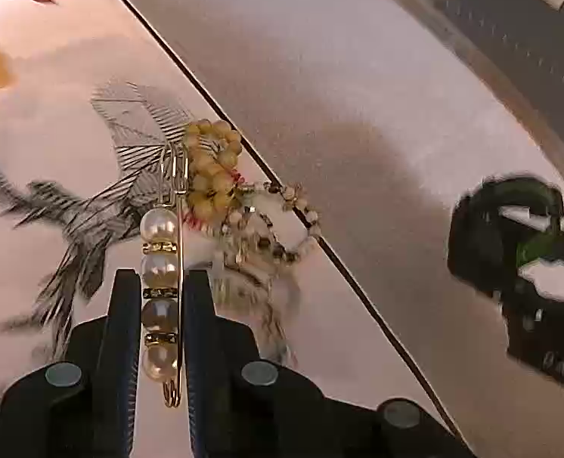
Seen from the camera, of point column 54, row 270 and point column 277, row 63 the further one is point column 277, row 63.
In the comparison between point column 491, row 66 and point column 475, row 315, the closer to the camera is point column 475, row 315.
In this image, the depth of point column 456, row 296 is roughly 33cm.
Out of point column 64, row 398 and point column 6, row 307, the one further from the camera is point column 6, row 307.
